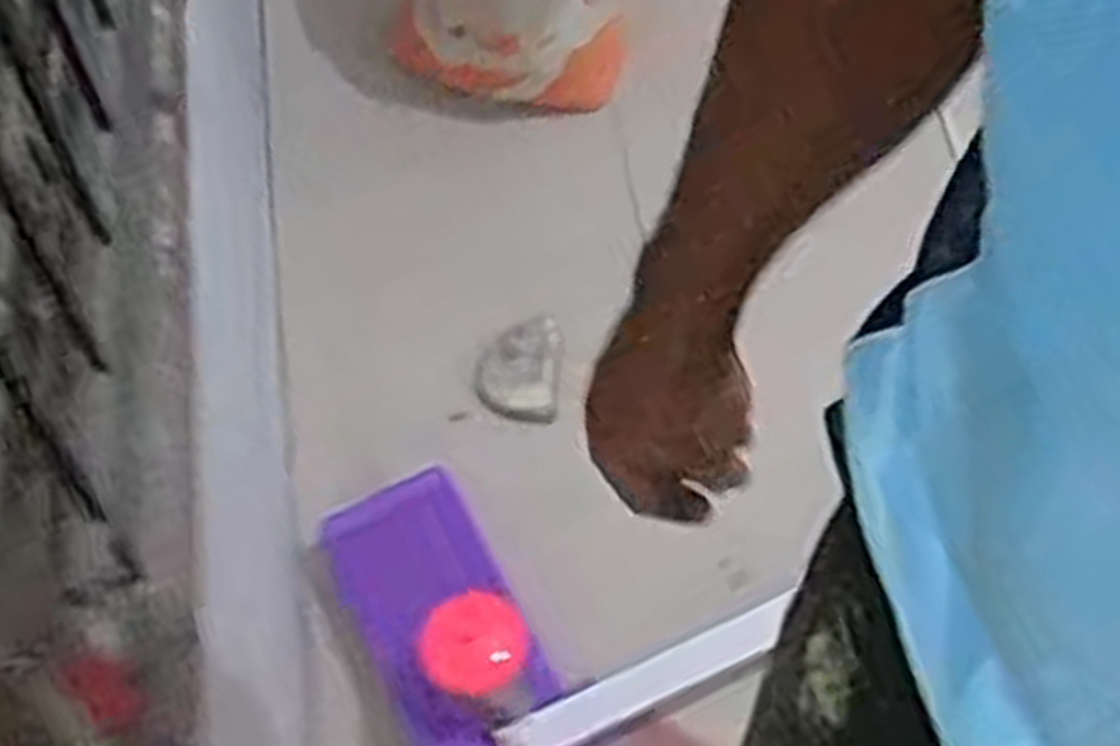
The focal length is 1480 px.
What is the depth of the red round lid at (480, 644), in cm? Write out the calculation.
Edge pixels: (416, 644), (532, 644)
Actual span ~ 9.1 cm
Span in pixels = 532 - 416 = 116 px
Distance from the camera = focal length * actual span / span in pixels = 1480 * 9.1 / 116 = 116.1 cm
